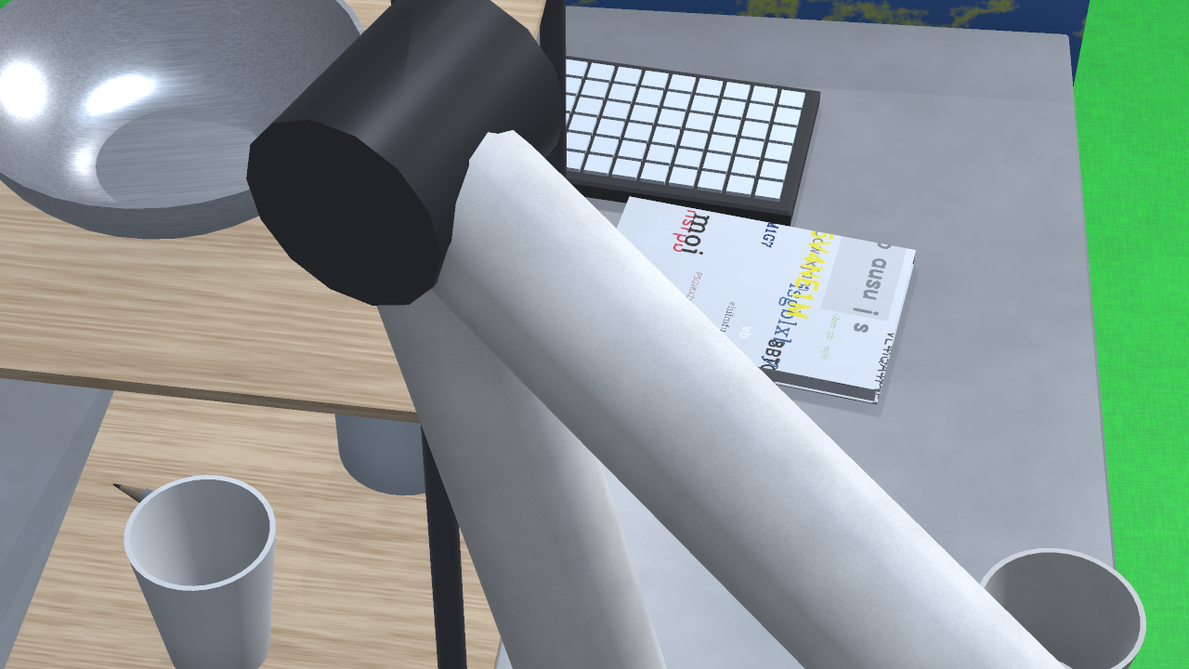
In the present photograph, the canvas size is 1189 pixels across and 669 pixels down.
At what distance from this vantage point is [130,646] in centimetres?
127.7

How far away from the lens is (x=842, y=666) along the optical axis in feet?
2.378

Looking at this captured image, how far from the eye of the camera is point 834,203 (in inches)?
60.82

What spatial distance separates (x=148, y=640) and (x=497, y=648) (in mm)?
191

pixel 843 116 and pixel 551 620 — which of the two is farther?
pixel 843 116

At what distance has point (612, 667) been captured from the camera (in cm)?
91.0

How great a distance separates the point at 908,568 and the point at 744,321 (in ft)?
2.395

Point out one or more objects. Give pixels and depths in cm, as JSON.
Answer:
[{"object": "bowl", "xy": [152, 104], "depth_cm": 112.3}]

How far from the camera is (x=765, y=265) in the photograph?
1.485 m

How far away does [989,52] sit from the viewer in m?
1.659

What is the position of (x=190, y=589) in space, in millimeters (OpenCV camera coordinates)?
(-204, 129, 1183)

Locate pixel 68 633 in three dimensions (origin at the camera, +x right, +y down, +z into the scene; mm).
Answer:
(-288, 163, 1283)

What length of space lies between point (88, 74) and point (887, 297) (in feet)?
1.824

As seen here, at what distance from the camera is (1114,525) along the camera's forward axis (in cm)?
217.0

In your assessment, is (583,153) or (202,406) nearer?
(202,406)

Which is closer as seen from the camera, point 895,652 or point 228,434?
point 895,652

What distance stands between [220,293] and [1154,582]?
4.261 ft

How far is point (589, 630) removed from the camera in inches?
35.26
